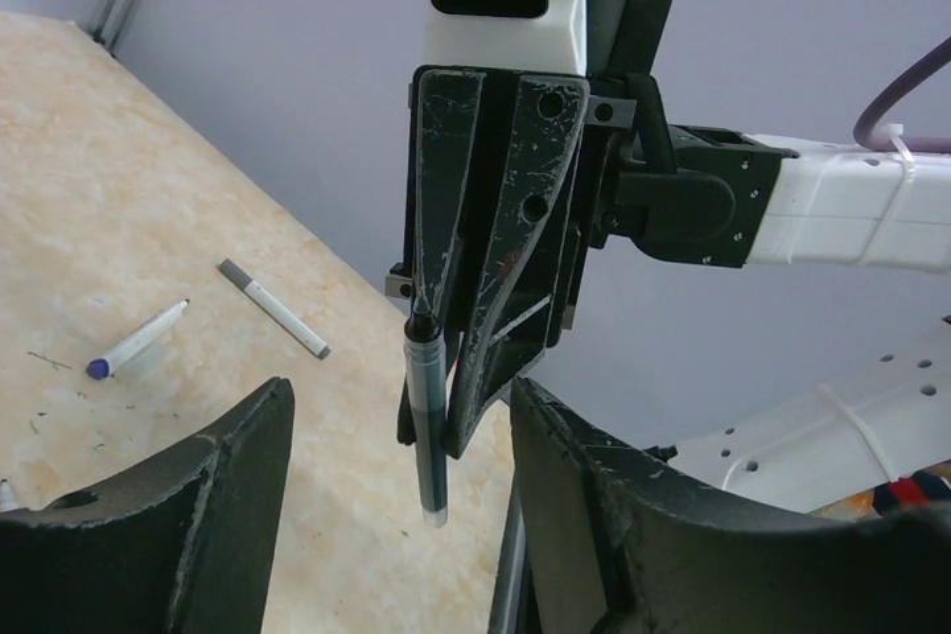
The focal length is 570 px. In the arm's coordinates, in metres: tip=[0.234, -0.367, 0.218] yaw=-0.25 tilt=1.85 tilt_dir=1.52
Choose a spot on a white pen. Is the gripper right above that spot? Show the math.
White pen: pixel (116, 357)
Where the gripper would land: (400, 391)
Error right in the picture ≈ -0.084 m
Error up in the picture ≈ 0.175 m
Picture right, in the arm's axes = (cos(yaw), sin(yaw)) = (cos(-0.25), sin(-0.25)) = (0.969, -0.247)
Picture up, in the arm's axes = (-sin(yaw), cos(yaw)) = (0.247, 0.969)
Move = error right · picture right + error up · picture up = -0.084 · (0.969, -0.247) + 0.175 · (0.247, 0.969) = (-0.038, 0.190) m
New position = tip + move = (0.234, -0.367) + (-0.038, 0.190) = (0.196, -0.177) m
Distance to move = √((-0.038)² + 0.190²) = 0.194 m
Lined up (within 0.02 m)? 0.194 ≥ 0.02, so no
